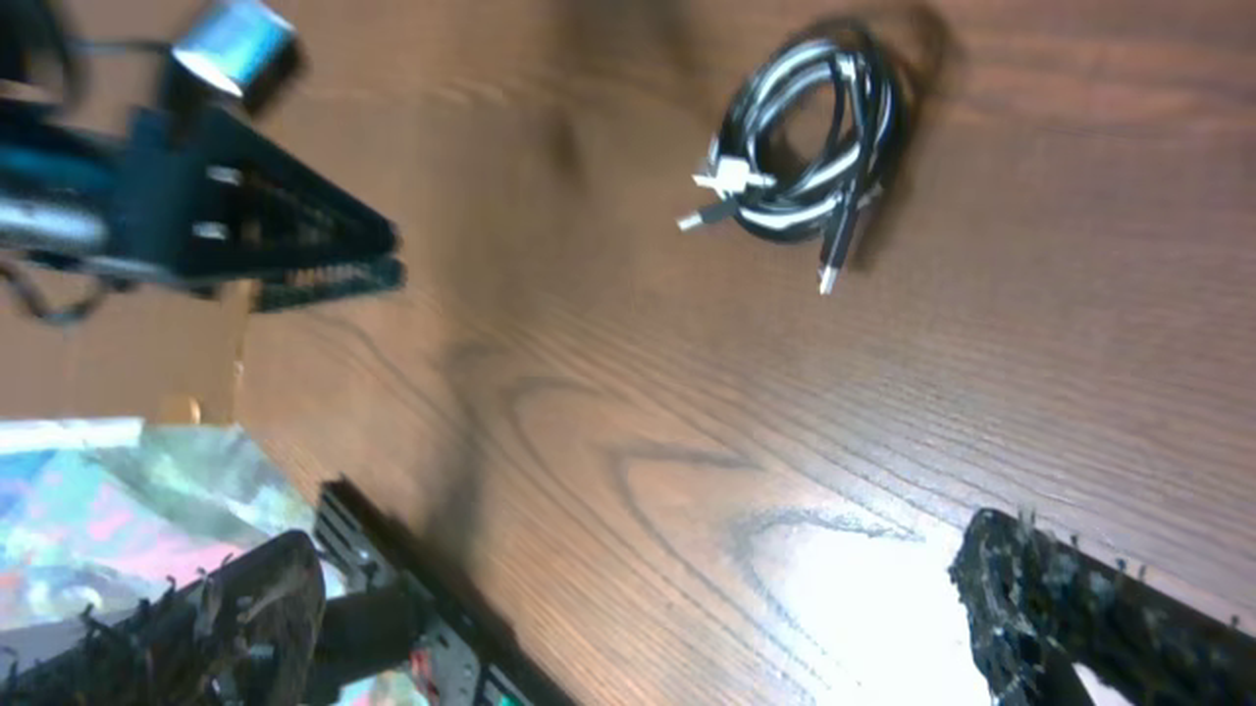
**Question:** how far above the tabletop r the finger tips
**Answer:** 22.3 centimeters

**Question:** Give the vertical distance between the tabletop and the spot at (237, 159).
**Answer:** 22.1 centimeters

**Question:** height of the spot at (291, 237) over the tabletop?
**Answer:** 19.9 centimeters

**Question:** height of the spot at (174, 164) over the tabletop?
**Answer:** 23.9 centimeters

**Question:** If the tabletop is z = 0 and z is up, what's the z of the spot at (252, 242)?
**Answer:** 21.4 centimeters

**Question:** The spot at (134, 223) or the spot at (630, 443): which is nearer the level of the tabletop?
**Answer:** The spot at (630, 443)

